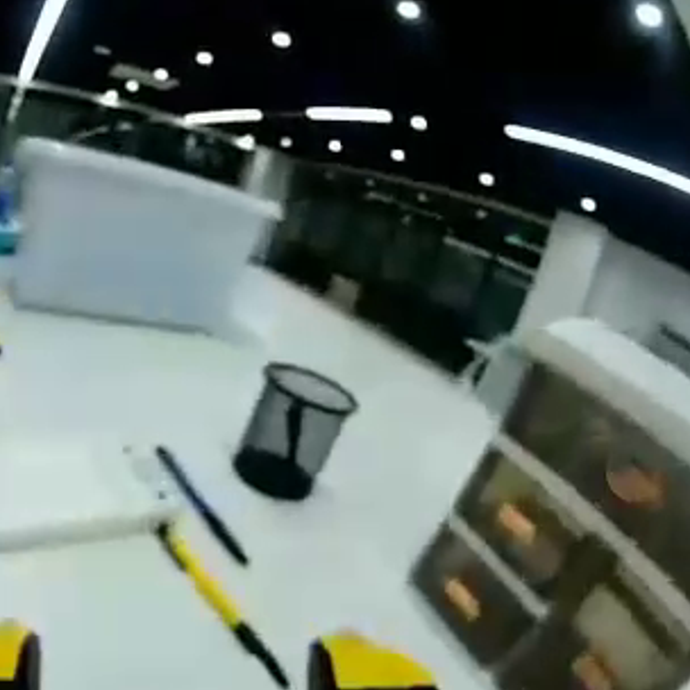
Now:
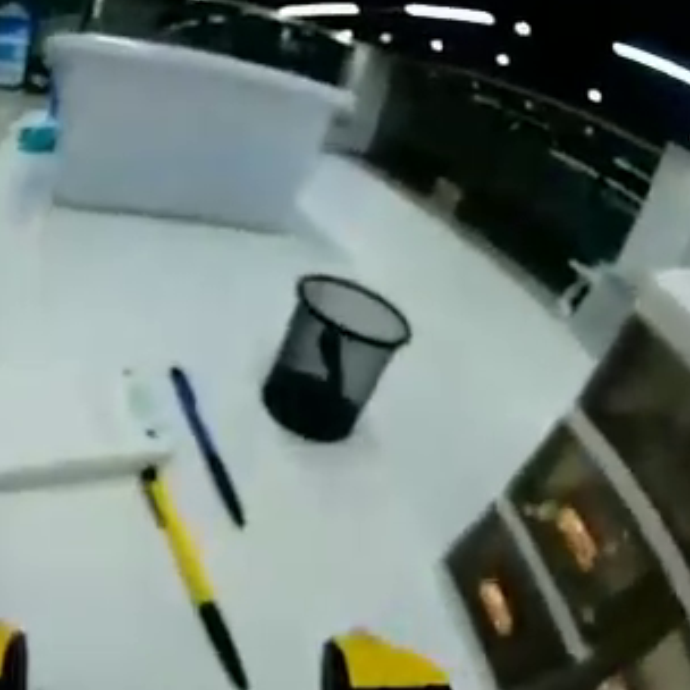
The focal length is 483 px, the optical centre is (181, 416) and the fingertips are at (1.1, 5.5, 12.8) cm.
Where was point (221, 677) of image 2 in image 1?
[268, 679]
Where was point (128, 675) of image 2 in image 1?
[193, 683]
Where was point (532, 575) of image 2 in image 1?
[487, 565]
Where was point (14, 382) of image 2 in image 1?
[32, 455]
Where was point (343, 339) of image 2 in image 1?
[305, 410]
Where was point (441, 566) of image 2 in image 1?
[408, 586]
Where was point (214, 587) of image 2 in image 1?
[240, 612]
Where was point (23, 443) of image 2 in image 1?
[55, 504]
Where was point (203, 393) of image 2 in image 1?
[187, 466]
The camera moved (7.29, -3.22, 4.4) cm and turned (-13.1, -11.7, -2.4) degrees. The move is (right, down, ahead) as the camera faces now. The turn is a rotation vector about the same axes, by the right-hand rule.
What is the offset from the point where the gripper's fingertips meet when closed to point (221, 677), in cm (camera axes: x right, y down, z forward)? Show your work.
Same point in image 1: (268, 679)
Lens distortion: noticeable, but triangulation still works here
With the camera's turn undone = (268, 679) rotated by (13.1, 11.7, 2.4) degrees = (353, 565)
Shift in x = 353 - 221 = 132 px
Pixels from centre = 353 - 181 = 172 px
Depth = (focal length * move right - pixels from centre * move ahead) / shift = (483 * 7.29 - 172 * 4.4) / 132 = (3521.07 - 756.8) / 132 = 2764.27 / 132 = 20.9 cm
Right of the camera ≈ 1.9 cm
Down from the camera ≈ 12.7 cm
From the fingertips = (right, down, depth) - fingertips = (1.9, 12.7, 20.9) - (1.1, 5.5, 12.8) = (0.8, 7.2, 8.1) cm
If I closed now, would that point be between the fingertips? no
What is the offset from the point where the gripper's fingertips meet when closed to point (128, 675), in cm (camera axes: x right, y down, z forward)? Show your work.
Same point in image 1: (193, 683)
Lens distortion: noticeable, but triangulation still works here
With the camera's turn undone = (193, 683) rotated by (13.1, 11.7, 2.4) degrees = (280, 559)
Shift in x = 280 - 128 = 152 px
Pixels from centre = 280 - 181 = 99 px
Depth = (focal length * move right - pixels from centre * move ahead) / shift = (483 * 7.29 - 99 * 4.4) / 152 = (3521.07 - 435.6) / 152 = 3085.47 / 152 = 20.3 cm
Right of the camera ≈ -2.5 cm
Down from the camera ≈ 12.2 cm
From the fingertips = (right, down, depth) - fingertips = (-2.5, 12.2, 20.3) - (1.1, 5.5, 12.8) = (-3.6, 6.7, 7.5) cm
If I closed now, would that point be between the fingertips? no
